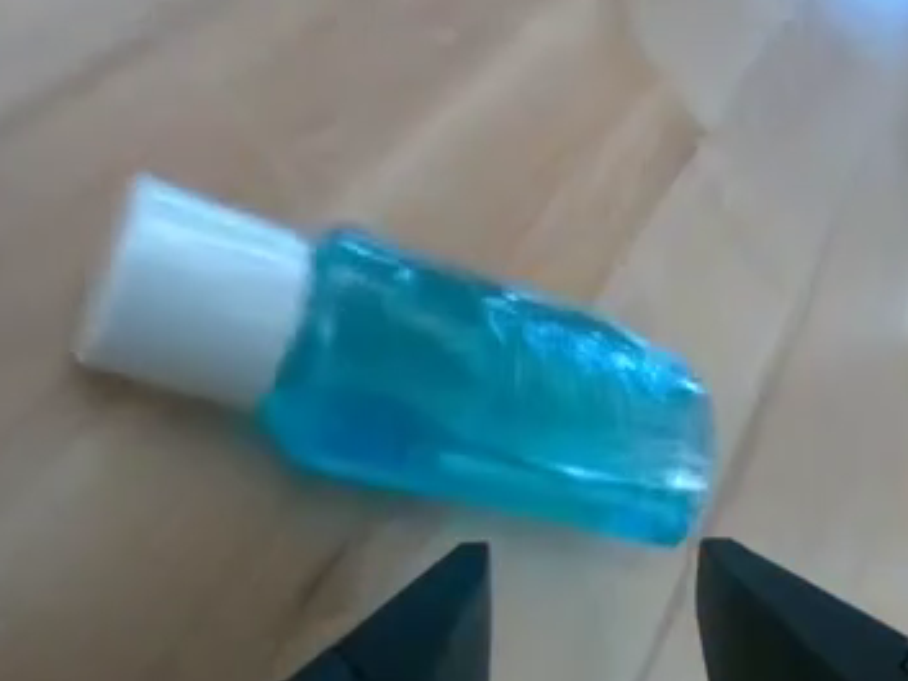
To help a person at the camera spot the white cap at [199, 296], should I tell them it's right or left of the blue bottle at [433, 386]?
left
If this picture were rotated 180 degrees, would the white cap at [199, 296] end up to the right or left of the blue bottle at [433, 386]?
right
